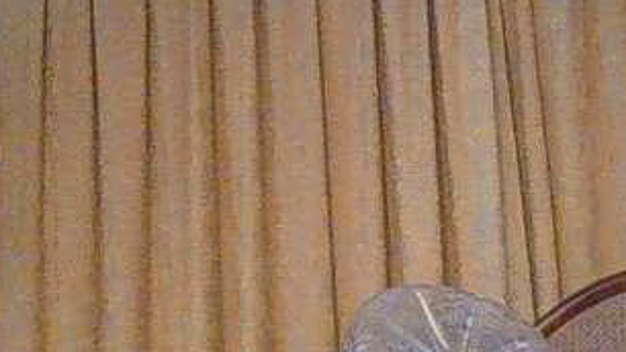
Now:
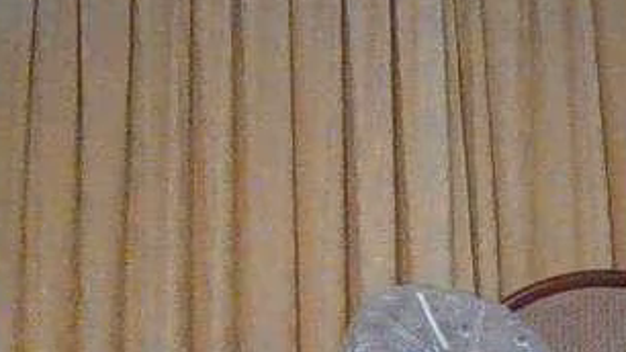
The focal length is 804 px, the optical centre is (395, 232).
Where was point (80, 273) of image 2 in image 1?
[101, 284]
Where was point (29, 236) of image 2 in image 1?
[47, 246]
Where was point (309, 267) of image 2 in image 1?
[347, 269]
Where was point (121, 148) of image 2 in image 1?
[140, 148]
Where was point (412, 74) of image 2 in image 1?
[452, 52]
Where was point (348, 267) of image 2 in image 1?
[389, 268]
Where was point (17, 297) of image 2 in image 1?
[36, 312]
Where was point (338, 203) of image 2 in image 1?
[376, 198]
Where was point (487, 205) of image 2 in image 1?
[542, 194]
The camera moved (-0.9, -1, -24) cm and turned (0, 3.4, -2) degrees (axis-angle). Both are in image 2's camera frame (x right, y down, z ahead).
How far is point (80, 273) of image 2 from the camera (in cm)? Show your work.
Match in image 1: (101, 284)
Lens distortion: small
With the camera's turn undone = (101, 284) rotated by (0, -3.4, 2) degrees = (44, 274)
Shift in x = 44 - 80 = -36 px
Pixels from centre = 44 - 395 = -351 px
Depth = (focal length · move right - pixels from centre · move ahead) / shift = (804 · (-0.9) - (-351) · (-24)) / (-36) = (-723.6 - 8424) / (-36) = -9147.6 / (-36) = 254.1 cm
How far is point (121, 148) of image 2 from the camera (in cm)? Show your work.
Match in image 1: (140, 148)
Lens distortion: small
With the camera's turn undone = (140, 148) rotated by (0, -3.4, 2) degrees = (90, 136)
Shift in x = 90 - 121 = -31 px
Pixels from centre = 90 - 395 = -305 px
Depth = (focal length · move right - pixels from centre · move ahead) / shift = (804 · (-0.9) - (-305) · (-24)) / (-31) = (-723.6 - 7320) / (-31) = -8043.6 / (-31) = 259.5 cm
